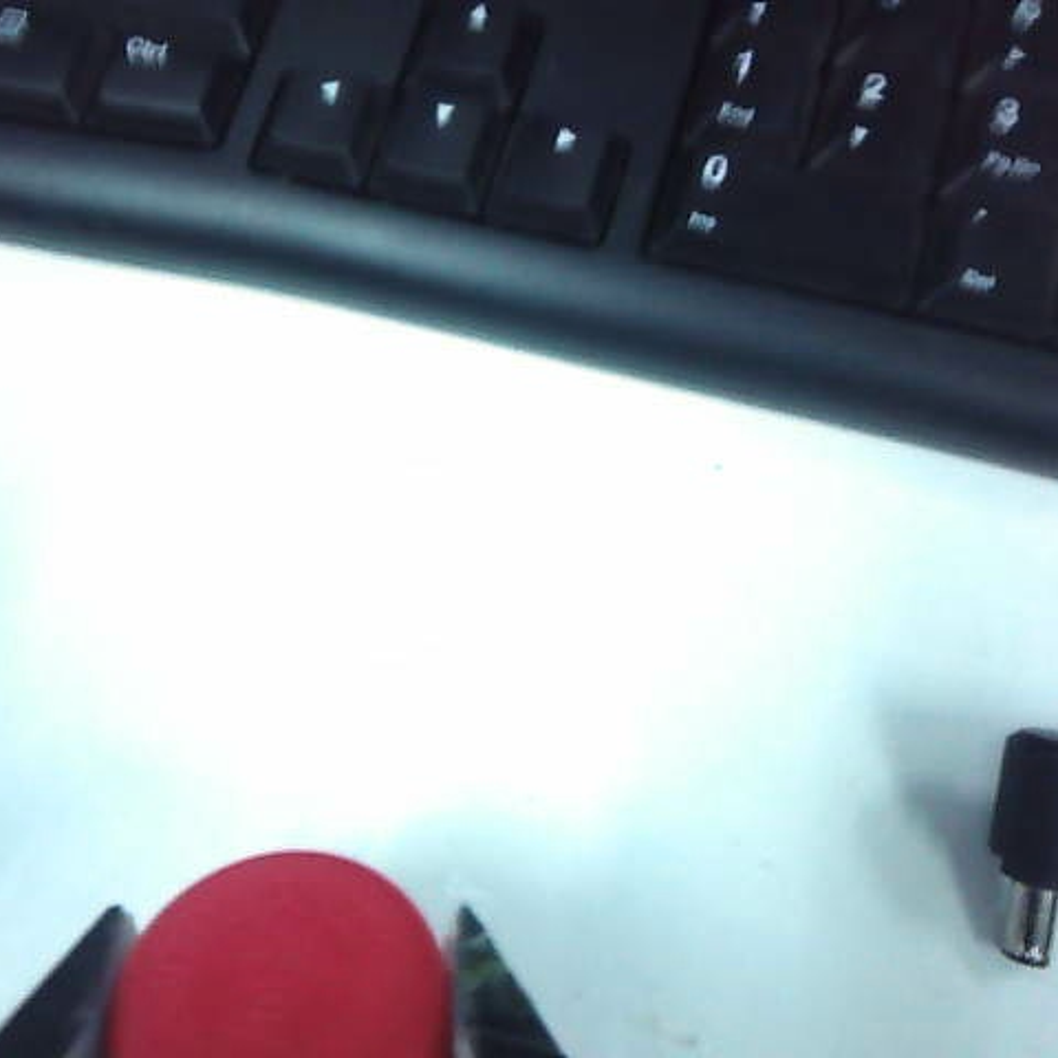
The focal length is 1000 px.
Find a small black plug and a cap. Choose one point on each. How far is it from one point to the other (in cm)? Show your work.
Small black plug: at (1032, 871), depth ~ 11.8 cm
Cap: at (285, 959), depth ~ 9.3 cm
Difference in the image plane ~ 8.6 cm
Depth difference = 11.8 - 9.3 = 2.5 cm
Total distance = sqrt(difference in the image plane**2 + depth difference**2) = sqrt(8.6**2 + 2.5**2) = 9.0 cm
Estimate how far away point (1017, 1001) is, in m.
0.124
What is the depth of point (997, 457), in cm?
14.9
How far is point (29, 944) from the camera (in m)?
0.134
